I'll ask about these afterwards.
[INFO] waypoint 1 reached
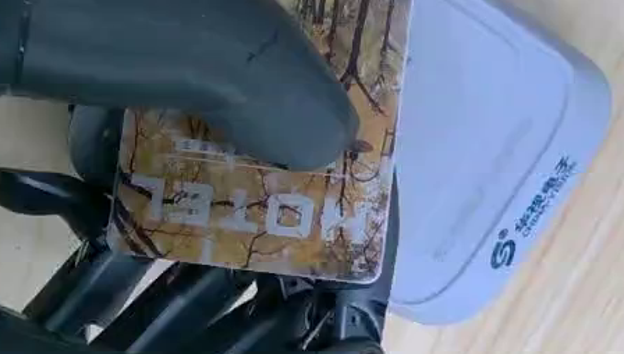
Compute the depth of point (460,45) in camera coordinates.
13.9 cm from the camera.
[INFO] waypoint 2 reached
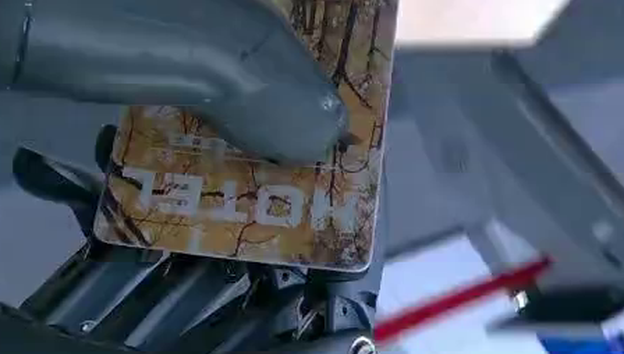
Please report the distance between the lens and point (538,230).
Around 145.5 cm.
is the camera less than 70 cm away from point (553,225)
nope
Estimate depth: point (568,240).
About 138.2 cm.
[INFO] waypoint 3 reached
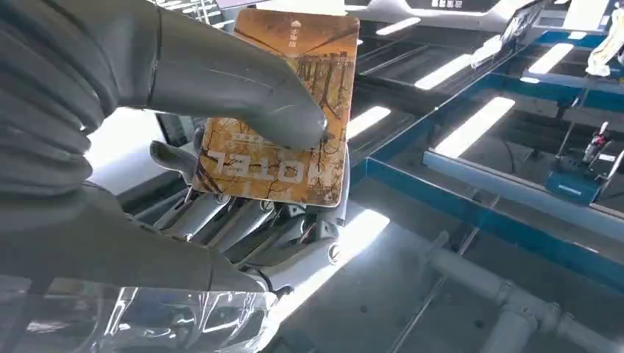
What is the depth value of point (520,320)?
Its depth is about 205.5 cm.
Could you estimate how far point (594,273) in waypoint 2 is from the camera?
Somewhere near 133.9 cm.
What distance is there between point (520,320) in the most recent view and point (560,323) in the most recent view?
About 21.4 cm.
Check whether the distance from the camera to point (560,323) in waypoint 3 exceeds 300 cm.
nope
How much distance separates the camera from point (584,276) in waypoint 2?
Point (584,276) in waypoint 2 sits about 135.8 cm away.
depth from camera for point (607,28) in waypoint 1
17.2 cm, roughly.
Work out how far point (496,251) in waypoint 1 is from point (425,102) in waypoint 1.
Close to 4.7 cm.
